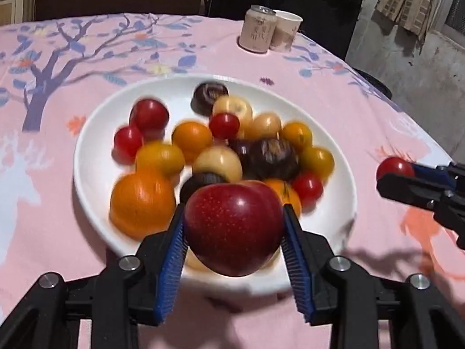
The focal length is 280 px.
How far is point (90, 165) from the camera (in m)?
0.200
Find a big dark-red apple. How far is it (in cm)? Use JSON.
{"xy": [232, 228], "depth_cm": 9.0}
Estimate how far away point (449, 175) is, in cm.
15.7
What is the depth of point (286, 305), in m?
0.174
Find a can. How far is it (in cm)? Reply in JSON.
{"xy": [258, 28], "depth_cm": 51.0}
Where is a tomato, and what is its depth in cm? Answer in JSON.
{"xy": [393, 168], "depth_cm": 16.9}
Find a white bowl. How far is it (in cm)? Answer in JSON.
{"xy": [94, 136], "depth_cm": 22.2}
